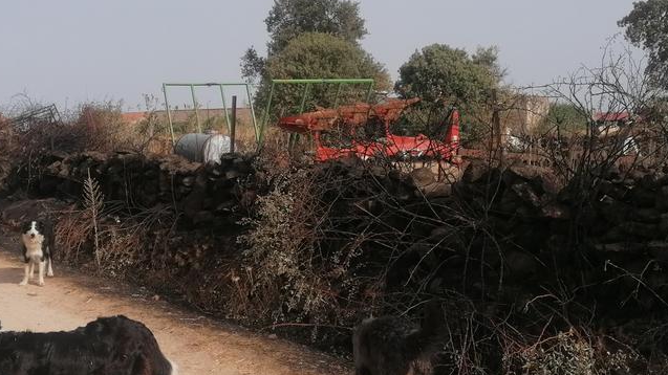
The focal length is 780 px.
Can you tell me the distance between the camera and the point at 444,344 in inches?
206

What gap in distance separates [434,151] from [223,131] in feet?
27.4

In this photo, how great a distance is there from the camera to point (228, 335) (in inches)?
299

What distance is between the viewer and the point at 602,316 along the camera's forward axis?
585 cm

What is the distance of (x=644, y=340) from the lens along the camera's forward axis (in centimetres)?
549

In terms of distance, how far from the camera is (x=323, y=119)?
9350 mm

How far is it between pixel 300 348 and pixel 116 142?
7.59 metres

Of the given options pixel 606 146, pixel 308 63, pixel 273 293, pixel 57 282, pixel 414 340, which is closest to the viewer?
pixel 414 340

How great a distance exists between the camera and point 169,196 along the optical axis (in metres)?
10.0

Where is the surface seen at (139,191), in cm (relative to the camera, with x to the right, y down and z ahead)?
(-268, 5, 1063)

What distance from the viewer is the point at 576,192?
6.14 m

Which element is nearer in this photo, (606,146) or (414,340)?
(414,340)

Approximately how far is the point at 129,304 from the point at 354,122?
10.7ft

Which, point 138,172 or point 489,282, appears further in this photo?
point 138,172

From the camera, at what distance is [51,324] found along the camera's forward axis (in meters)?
7.68

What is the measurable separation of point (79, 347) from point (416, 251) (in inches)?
125

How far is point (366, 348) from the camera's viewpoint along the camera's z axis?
18.1 feet

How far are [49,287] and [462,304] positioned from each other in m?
5.41

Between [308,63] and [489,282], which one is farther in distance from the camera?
[308,63]

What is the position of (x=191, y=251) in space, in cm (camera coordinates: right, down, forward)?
(-168, 76, 912)

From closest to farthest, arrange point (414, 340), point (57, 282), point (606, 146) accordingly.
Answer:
1. point (414, 340)
2. point (606, 146)
3. point (57, 282)

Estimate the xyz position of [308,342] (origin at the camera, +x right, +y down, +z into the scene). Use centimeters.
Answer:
(-24, 147, 740)

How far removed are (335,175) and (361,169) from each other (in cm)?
31
